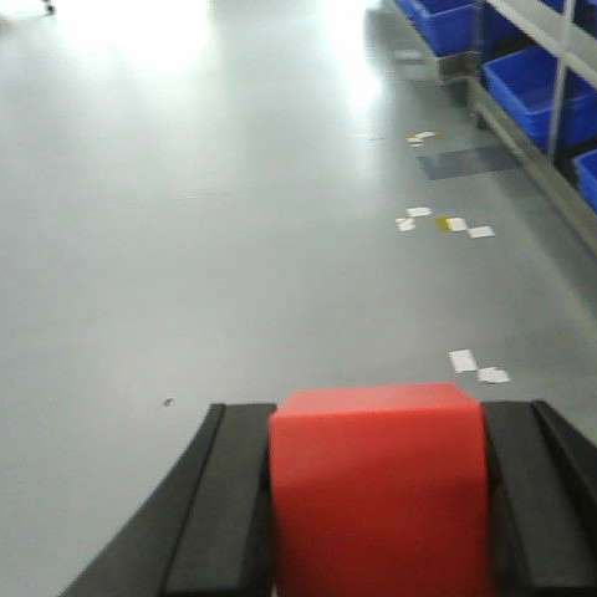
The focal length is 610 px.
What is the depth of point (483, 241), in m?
1.824
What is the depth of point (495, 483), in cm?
9.9
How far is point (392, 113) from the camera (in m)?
2.556
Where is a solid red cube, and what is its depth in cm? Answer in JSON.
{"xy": [379, 467], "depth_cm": 9.8}
